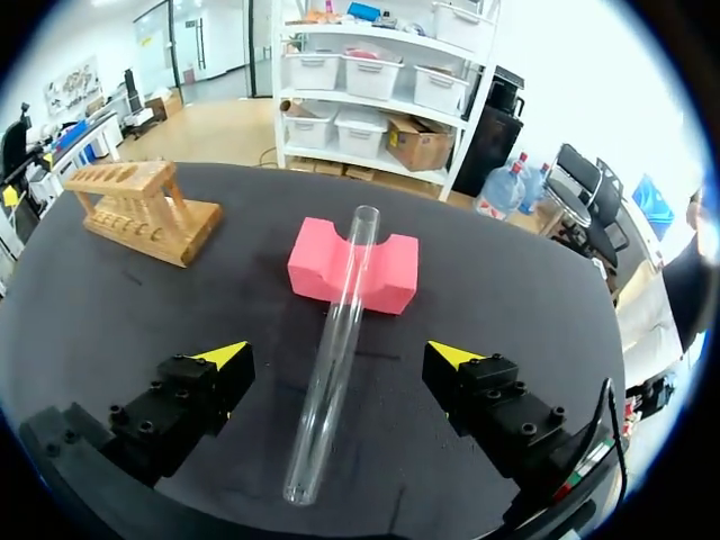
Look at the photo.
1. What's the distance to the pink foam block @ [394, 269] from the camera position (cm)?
14.2 centimeters.
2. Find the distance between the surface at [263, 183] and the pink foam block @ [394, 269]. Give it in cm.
18.2 centimeters.
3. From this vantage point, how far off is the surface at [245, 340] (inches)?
5.7 inches.
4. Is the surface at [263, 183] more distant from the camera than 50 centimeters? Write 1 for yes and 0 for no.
0
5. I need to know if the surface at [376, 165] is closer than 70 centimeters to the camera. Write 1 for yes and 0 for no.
0
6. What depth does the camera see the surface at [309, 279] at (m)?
0.149 meters.
